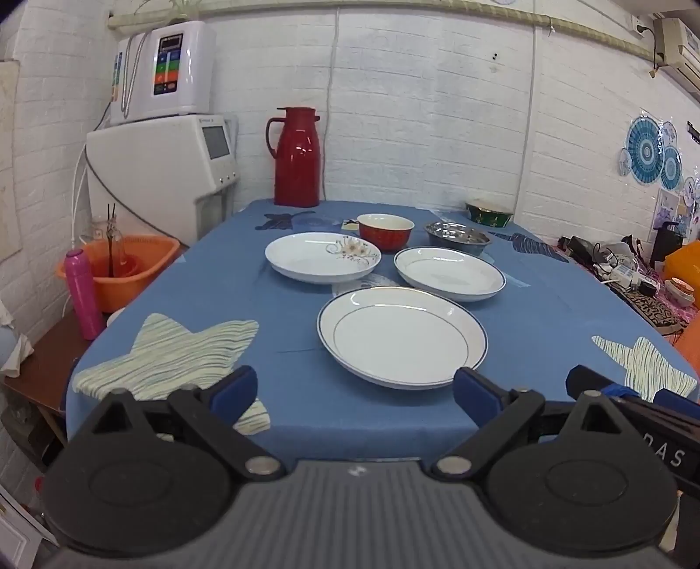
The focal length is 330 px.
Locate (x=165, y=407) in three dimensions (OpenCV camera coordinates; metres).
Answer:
(-0.060, 0.036, 0.082)

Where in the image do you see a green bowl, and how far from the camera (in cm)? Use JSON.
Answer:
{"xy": [488, 212], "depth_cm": 89.6}

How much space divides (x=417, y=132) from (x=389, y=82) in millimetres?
189

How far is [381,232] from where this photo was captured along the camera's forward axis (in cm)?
56.6

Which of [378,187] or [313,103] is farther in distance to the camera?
[378,187]

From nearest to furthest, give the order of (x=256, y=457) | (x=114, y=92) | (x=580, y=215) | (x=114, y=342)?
1. (x=256, y=457)
2. (x=114, y=342)
3. (x=114, y=92)
4. (x=580, y=215)

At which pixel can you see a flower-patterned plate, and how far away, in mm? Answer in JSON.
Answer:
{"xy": [322, 256], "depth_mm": 552}

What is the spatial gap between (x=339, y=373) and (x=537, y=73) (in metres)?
1.170

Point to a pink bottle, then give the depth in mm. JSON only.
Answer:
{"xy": [83, 293], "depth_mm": 497}

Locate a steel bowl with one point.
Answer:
[457, 236]

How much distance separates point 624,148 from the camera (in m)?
0.928

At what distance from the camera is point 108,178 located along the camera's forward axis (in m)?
0.697

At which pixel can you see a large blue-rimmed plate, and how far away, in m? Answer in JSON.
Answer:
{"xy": [402, 335], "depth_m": 0.357}

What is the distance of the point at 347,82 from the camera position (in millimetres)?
858

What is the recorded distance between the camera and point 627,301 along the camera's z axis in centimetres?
71.9

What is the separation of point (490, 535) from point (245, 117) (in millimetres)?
1100

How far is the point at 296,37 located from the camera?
0.775 m

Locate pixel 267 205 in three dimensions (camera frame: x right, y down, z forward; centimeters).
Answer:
(-27.4, -25.0, 90.9)

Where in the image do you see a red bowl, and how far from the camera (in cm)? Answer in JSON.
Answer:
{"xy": [385, 230], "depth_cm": 56.3}

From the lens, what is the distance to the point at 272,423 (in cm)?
23.9

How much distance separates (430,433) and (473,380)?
0.506 feet

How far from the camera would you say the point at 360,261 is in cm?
53.6

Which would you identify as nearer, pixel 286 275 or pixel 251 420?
pixel 251 420
